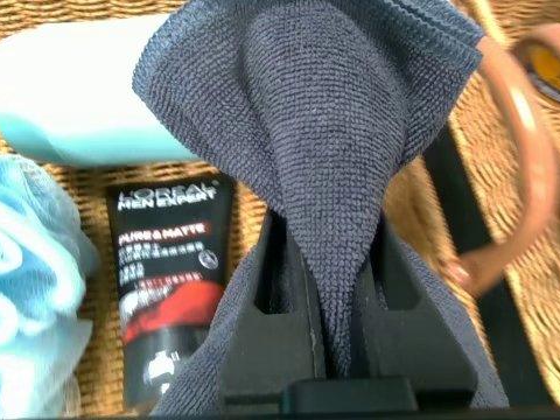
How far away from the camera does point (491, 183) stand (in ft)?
0.80

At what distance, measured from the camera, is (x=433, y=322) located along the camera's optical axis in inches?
2.96

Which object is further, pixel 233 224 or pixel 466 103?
pixel 466 103

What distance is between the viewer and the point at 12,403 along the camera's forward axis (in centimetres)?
13.3

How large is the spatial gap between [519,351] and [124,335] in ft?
0.73

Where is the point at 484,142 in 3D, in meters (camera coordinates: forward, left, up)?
(0.247, -0.137, 0.045)

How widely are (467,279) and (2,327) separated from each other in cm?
18.0

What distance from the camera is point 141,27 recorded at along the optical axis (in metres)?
0.17

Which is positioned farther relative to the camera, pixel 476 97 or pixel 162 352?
pixel 476 97

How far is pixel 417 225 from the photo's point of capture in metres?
0.18

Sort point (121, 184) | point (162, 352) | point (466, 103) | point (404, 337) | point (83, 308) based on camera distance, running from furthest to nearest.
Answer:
point (466, 103), point (121, 184), point (83, 308), point (162, 352), point (404, 337)

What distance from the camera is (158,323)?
170 millimetres

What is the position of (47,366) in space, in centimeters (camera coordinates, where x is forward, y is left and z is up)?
(14.4, 8.8, -6.0)

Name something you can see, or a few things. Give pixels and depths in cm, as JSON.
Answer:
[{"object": "grey cloth", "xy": [307, 152], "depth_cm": 8.9}, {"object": "light blue bottle", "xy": [69, 99], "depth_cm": 16.8}]

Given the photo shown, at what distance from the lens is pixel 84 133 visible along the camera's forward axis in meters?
0.18

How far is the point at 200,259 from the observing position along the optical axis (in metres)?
0.19

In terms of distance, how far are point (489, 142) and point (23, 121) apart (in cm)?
26.5

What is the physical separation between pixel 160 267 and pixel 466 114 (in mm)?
224
